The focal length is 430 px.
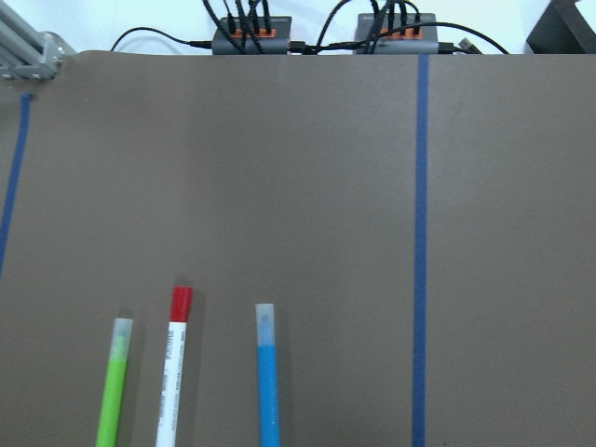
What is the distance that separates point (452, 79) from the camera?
40.7cm

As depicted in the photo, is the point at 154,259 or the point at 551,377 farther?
the point at 154,259

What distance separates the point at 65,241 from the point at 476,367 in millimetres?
390

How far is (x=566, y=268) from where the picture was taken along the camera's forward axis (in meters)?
0.36

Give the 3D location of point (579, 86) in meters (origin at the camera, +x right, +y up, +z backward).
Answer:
(0.258, 0.125, -0.392)

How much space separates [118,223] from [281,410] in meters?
0.23

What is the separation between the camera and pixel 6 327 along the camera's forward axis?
40.3cm

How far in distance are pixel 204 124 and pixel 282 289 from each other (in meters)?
0.18

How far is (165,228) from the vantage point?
407 mm

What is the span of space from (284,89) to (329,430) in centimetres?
31.3

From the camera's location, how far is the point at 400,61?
41.7 centimetres

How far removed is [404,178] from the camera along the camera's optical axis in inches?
15.45

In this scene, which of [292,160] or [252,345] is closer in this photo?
[252,345]

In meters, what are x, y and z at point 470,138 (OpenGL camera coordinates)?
(0.158, 0.077, -0.394)

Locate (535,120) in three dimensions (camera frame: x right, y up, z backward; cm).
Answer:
(21.6, 9.2, -39.1)

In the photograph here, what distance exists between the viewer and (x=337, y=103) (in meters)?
0.41

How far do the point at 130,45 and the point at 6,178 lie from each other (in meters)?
0.25

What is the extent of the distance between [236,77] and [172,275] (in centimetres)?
20.4

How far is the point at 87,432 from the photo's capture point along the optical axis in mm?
375

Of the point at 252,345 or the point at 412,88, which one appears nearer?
the point at 252,345

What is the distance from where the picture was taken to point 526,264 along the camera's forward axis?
366 mm
